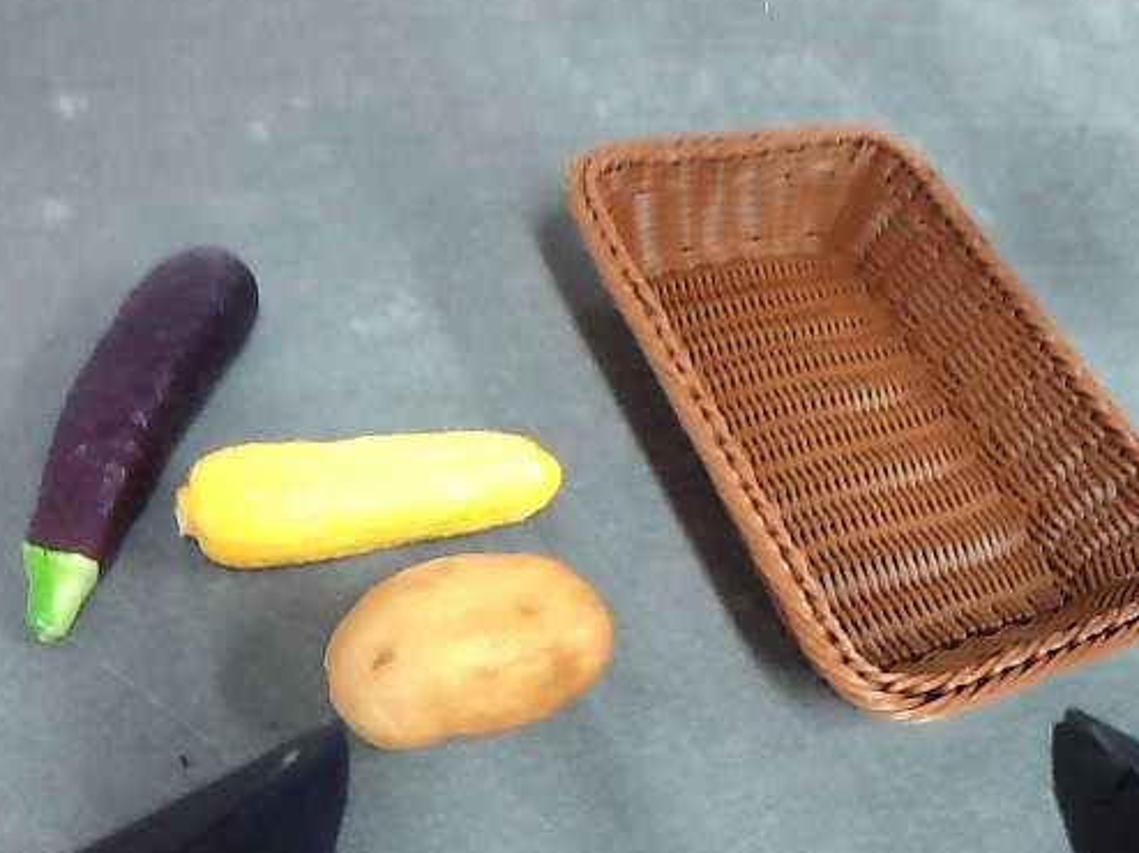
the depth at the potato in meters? 0.327 m
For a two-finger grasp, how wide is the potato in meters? 0.059 m
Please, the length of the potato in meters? 0.093 m
